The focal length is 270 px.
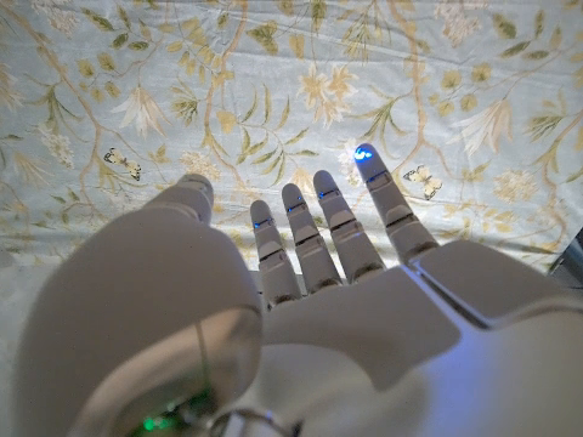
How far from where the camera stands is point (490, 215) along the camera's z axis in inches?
23.54

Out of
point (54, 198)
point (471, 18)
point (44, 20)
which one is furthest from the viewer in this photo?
point (54, 198)

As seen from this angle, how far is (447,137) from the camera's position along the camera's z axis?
1.719 ft

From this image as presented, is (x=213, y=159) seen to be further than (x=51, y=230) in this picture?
No

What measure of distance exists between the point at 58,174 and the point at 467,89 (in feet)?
3.047

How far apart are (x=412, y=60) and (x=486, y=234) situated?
0.416 meters

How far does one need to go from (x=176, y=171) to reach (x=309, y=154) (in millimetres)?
316

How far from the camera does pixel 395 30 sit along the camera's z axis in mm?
448

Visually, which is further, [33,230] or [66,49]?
[33,230]

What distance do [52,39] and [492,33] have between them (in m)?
0.779

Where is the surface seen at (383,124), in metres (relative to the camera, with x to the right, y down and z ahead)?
(0.181, -0.170, 0.528)

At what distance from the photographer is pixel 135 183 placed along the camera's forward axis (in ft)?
2.250

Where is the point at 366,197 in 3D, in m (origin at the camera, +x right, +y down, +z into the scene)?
(0.173, -0.045, 0.616)

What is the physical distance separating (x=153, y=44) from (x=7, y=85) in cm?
35.2

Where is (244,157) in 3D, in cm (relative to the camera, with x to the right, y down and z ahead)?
(-10.1, -12.4, 60.6)

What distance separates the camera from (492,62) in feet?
1.481

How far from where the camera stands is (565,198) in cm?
55.4

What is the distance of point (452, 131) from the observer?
1.696 feet

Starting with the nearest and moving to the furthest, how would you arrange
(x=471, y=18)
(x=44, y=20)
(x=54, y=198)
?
(x=471, y=18) → (x=44, y=20) → (x=54, y=198)

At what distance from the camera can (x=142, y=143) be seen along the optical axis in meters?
0.625

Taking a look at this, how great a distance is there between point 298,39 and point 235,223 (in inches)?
16.13

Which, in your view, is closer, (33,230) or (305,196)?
(305,196)

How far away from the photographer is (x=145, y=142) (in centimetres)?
62.2
